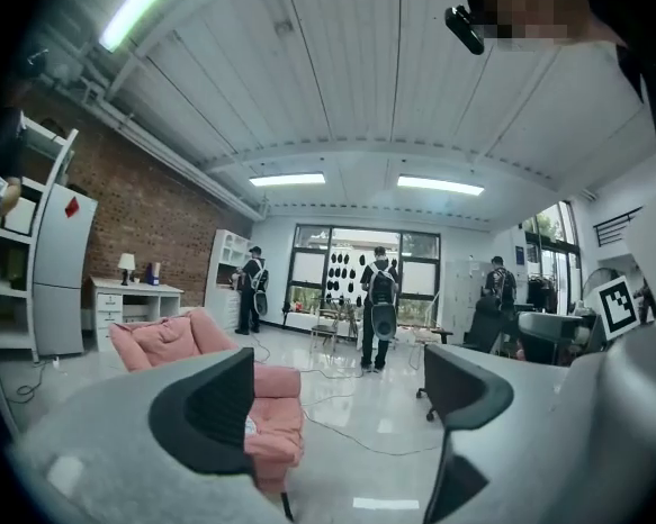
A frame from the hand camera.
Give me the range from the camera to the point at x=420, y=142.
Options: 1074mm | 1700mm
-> 1700mm
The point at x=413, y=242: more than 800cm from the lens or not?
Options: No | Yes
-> No
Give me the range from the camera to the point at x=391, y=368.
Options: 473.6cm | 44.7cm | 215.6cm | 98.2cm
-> 215.6cm
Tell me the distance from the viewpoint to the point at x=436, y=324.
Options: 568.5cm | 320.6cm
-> 320.6cm
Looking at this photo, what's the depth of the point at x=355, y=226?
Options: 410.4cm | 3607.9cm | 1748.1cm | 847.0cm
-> 410.4cm
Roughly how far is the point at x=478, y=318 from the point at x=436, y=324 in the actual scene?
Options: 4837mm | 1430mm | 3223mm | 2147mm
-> 2147mm
